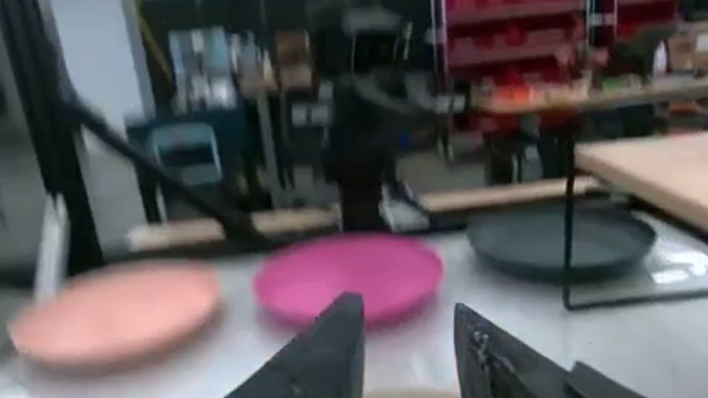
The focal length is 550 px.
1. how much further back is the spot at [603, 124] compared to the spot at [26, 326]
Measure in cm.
Approx. 256.6 centimeters
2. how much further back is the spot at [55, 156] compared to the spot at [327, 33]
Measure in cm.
Approx. 9.2 centimeters
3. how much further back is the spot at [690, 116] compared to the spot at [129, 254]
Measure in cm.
Approx. 218.9 centimeters
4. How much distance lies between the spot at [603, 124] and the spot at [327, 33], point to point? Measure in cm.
Approx. 290.1 centimeters
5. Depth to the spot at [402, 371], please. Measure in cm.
Approx. 42.3 centimeters
